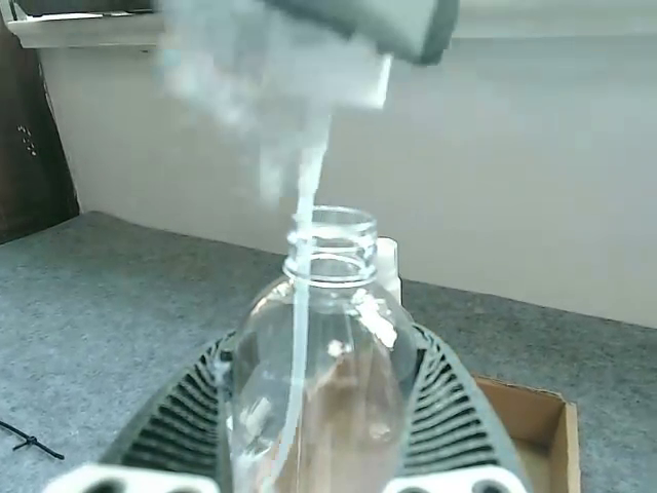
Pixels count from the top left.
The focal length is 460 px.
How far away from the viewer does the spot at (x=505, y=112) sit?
0.396 m, roughly.

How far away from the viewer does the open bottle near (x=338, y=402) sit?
0.097 m, roughly.

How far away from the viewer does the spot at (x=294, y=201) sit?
0.538 m, roughly.

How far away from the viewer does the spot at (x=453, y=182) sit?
0.442 m, roughly.

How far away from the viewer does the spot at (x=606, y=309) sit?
0.424 m, roughly.

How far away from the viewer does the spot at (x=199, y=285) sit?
0.510 m, roughly.

